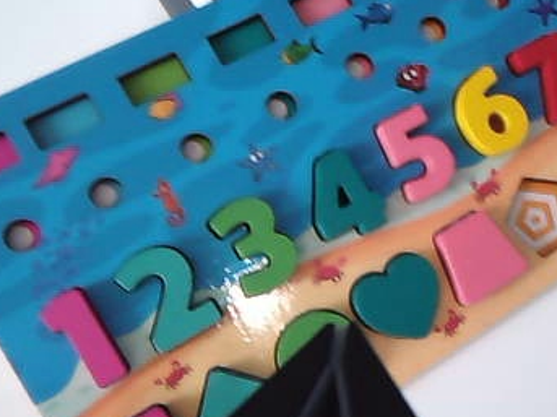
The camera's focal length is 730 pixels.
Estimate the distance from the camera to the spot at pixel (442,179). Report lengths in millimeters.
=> around 304 millimeters
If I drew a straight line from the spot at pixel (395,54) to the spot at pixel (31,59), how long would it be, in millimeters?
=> around 181 millimeters
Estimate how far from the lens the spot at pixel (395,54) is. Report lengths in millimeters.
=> around 320 millimeters
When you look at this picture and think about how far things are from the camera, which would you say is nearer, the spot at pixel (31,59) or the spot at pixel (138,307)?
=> the spot at pixel (138,307)
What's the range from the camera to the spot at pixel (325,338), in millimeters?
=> around 126 millimeters
